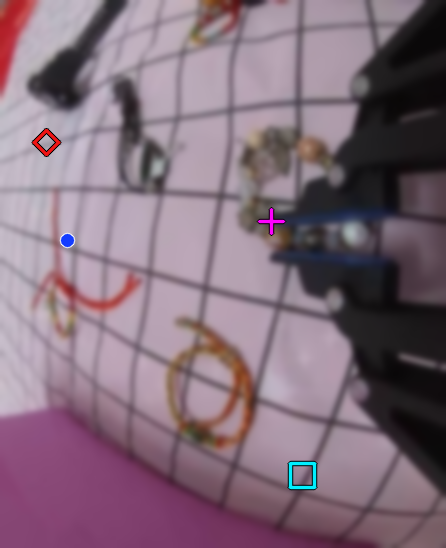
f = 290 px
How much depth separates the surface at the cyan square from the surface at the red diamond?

119 mm

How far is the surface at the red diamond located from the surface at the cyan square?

347 mm

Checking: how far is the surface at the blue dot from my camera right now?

208 mm

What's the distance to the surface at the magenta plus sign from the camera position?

122 mm

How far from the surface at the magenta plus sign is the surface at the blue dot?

168 mm

